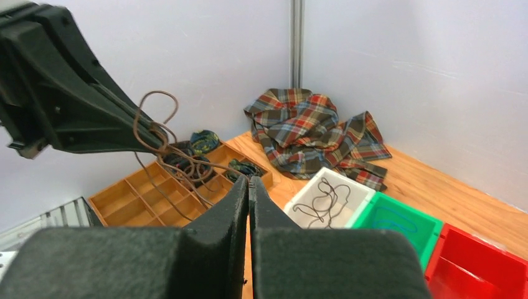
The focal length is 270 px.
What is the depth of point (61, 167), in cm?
61.5
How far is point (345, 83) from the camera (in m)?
0.792
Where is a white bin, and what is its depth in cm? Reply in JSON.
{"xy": [362, 193], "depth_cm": 53.6}
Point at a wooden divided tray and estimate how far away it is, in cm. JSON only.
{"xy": [129, 205], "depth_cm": 59.2}
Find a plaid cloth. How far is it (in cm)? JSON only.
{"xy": [309, 143], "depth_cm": 73.1}
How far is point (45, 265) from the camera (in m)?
0.031
